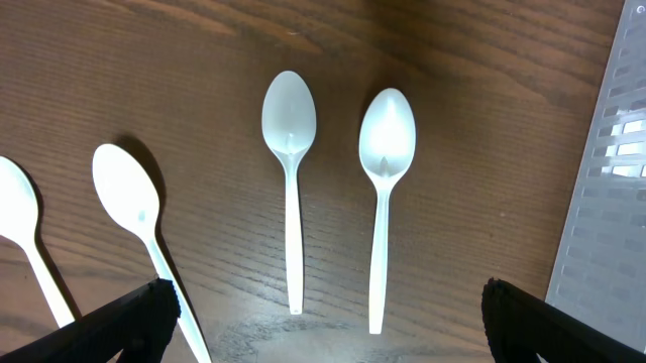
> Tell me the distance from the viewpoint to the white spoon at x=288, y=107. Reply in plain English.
Looks like 8.8 inches.
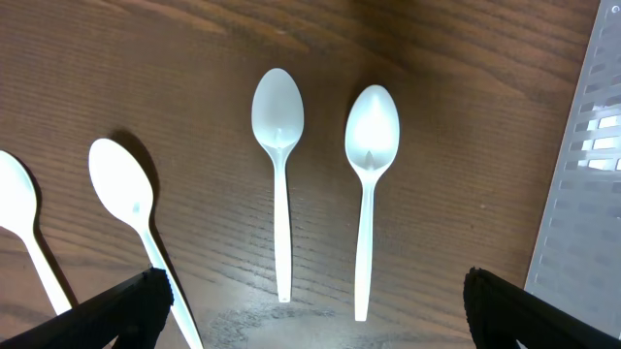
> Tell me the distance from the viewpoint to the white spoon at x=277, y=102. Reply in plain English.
Looks like 8.8 inches.
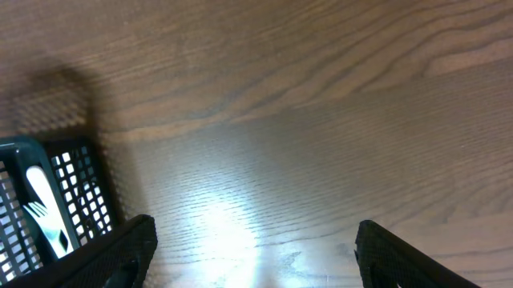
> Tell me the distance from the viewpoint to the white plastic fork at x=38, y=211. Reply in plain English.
Looks like 12.6 inches.
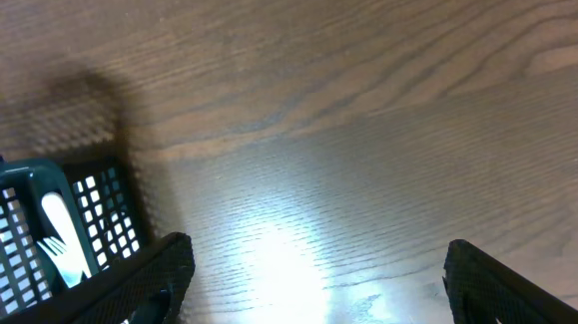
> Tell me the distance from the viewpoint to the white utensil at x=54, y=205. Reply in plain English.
Looks like 12.5 inches.
